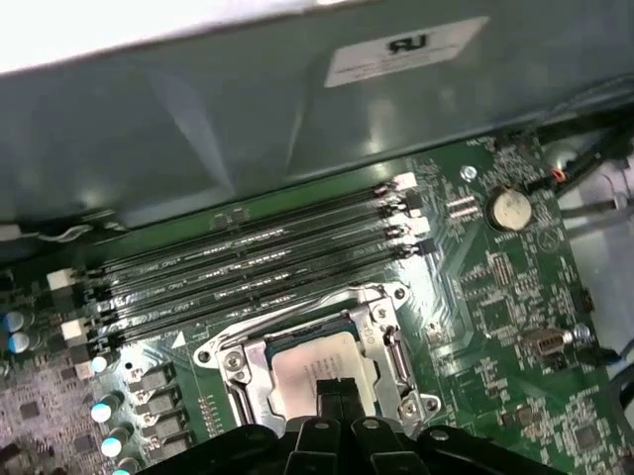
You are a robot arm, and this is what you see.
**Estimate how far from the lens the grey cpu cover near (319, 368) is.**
Looks like 174 millimetres.

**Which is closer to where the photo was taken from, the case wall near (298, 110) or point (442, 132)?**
That's the case wall near (298, 110).

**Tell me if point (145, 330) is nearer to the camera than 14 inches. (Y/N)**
Y

